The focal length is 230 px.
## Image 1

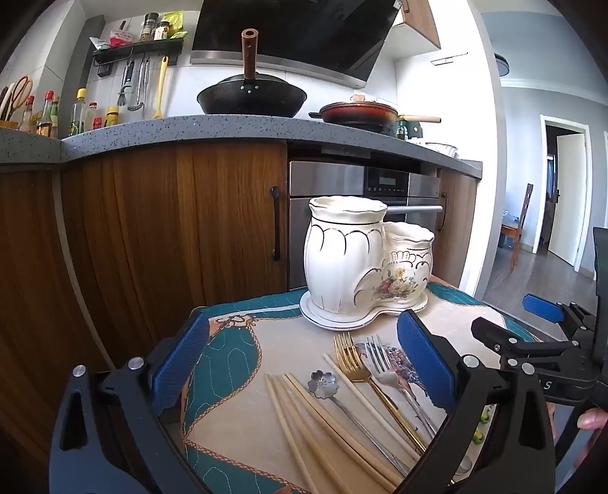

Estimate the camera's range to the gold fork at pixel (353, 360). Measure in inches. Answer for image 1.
about 8.8 in
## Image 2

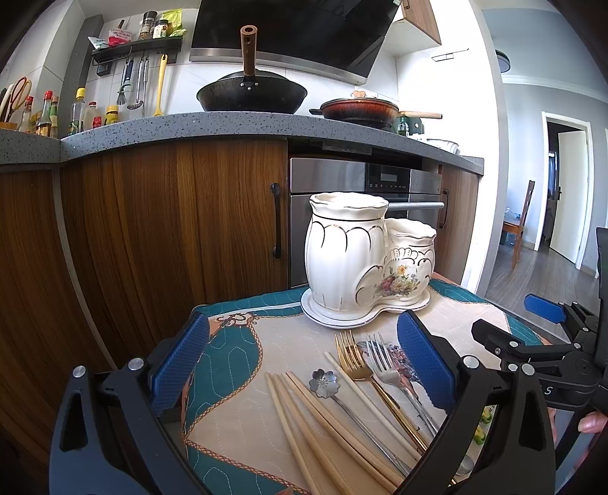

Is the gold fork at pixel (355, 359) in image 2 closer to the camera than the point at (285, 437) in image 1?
no
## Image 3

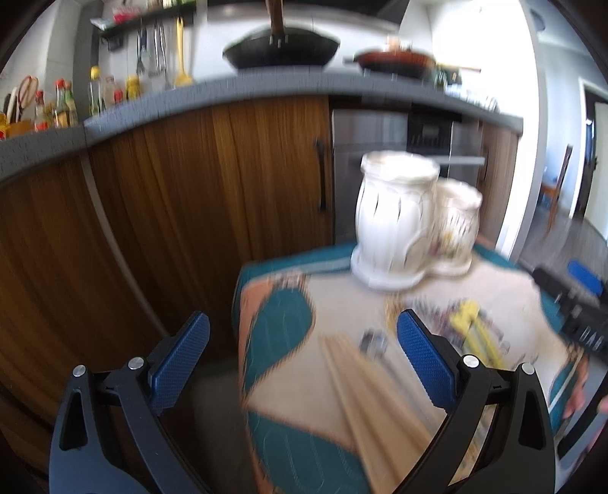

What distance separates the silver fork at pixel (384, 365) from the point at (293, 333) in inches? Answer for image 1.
about 4.4 in
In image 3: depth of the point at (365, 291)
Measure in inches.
about 11.1 in
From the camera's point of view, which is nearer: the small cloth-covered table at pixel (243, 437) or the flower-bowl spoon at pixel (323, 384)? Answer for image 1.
the small cloth-covered table
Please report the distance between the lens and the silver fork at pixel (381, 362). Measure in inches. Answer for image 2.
about 8.4 in
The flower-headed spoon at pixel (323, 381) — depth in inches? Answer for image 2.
about 7.6 in
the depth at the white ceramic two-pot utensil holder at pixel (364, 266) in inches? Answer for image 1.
about 8.9 in
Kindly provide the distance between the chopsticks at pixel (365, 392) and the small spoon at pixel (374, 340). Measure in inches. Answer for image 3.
about 2.3 in
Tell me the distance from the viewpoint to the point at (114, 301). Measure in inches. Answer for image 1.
about 13.7 in
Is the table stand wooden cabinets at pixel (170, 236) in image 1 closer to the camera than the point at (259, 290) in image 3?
no
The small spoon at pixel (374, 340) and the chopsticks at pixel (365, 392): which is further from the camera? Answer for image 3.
the small spoon
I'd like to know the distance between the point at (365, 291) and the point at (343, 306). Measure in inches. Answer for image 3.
about 1.5 in
